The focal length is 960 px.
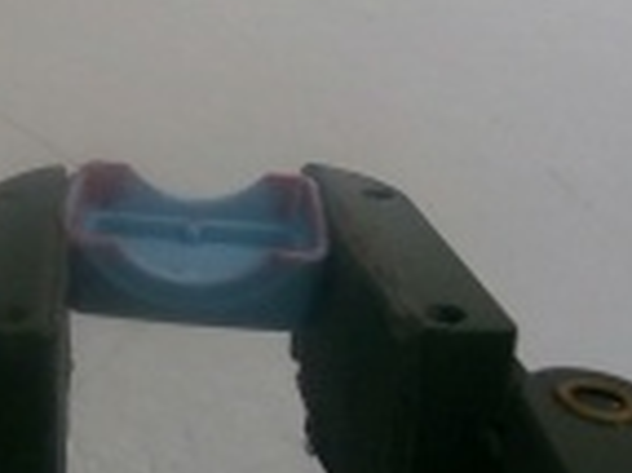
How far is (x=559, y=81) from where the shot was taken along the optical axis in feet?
0.943

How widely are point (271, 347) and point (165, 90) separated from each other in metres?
0.079

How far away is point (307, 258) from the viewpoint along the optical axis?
0.083m

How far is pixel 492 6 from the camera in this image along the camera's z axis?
30.8 centimetres

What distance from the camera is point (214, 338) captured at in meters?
0.189

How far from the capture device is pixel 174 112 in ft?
0.764

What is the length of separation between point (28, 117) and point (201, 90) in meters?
0.046

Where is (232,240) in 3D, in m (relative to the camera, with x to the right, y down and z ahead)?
(-0.007, 0.000, 0.084)

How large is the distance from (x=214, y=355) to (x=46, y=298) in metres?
0.121

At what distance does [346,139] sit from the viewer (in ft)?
0.799

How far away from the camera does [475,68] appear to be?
0.282 m

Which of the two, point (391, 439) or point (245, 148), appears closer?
point (391, 439)

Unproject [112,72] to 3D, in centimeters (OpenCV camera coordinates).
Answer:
(-5.1, -4.1, 23.7)

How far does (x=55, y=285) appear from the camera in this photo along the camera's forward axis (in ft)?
0.225

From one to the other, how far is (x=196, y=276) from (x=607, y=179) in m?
0.198

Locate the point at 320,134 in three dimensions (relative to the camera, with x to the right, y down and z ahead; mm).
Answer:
(0, -25, 243)

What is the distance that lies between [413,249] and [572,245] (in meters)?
0.165

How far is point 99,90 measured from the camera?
231 mm

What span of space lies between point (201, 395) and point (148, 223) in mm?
102
